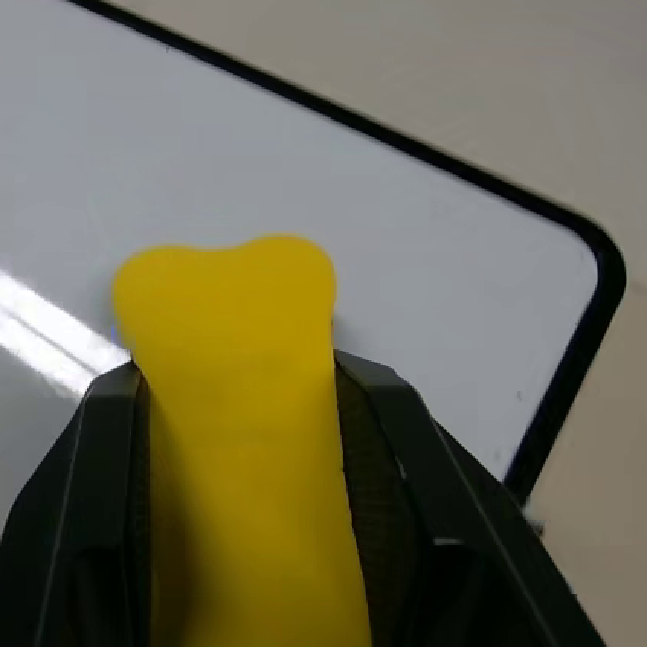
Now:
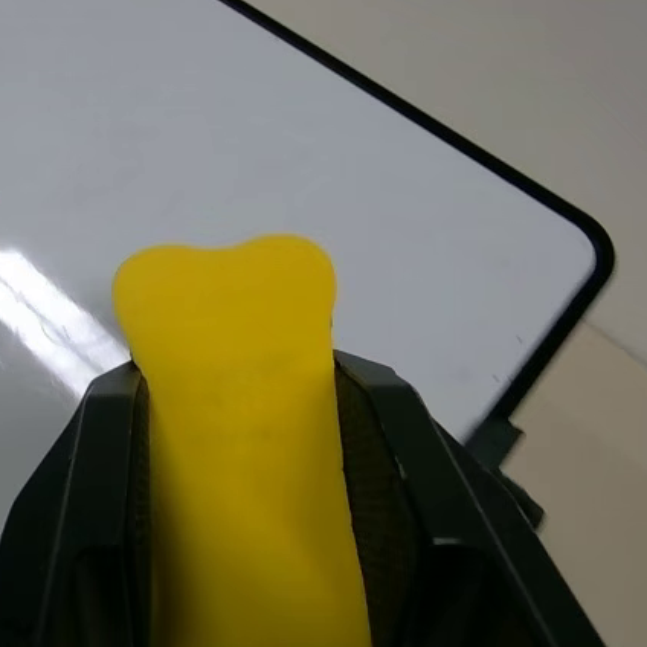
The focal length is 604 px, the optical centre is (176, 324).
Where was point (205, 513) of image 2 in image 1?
moved
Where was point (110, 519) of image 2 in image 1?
on the gripper
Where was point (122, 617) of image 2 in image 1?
on the gripper
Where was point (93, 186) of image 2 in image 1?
out of view
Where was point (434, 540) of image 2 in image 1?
on the gripper
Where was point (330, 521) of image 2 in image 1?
moved
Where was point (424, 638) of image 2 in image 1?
on the gripper
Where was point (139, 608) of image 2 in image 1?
on the gripper
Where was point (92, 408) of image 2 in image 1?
on the gripper
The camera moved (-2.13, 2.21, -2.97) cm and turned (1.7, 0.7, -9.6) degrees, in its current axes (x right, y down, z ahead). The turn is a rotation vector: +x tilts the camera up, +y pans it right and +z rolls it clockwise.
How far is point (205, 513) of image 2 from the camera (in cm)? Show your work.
Match in image 1: it moved, so can't triangulate
Depth: about 8.5 cm
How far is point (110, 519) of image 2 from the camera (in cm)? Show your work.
Match in image 1: it moves with the camera, so can't triangulate
Depth: about 6.3 cm
